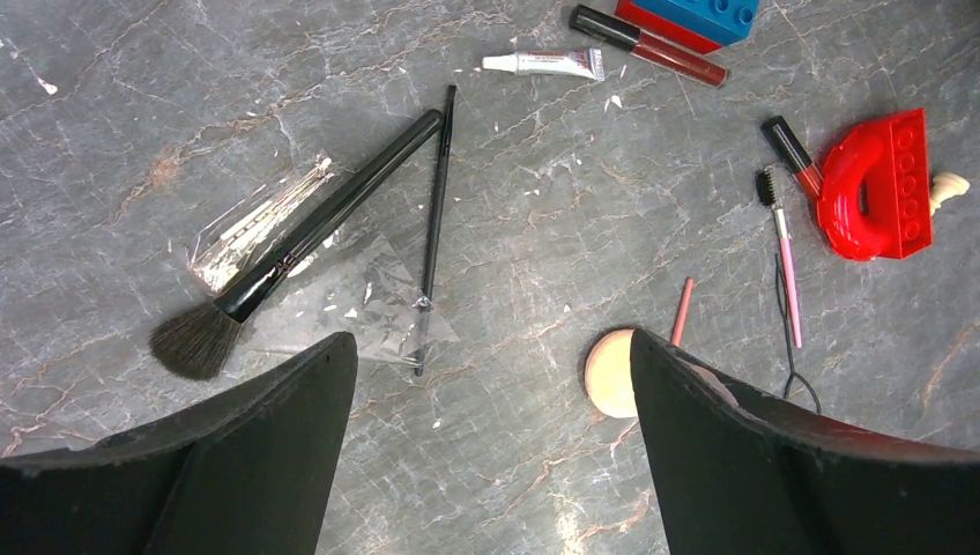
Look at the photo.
If the small white tube located at [580, 63] is struck on the side facing toward the thin brush located at [764, 179], which way does it get knocked from the camera's view, right or left? Answer: left
As the wrist camera sees it, which direction, left or right, brings the gripper toward contact with the dark red lip tube located at [777, 132]? Answer: right
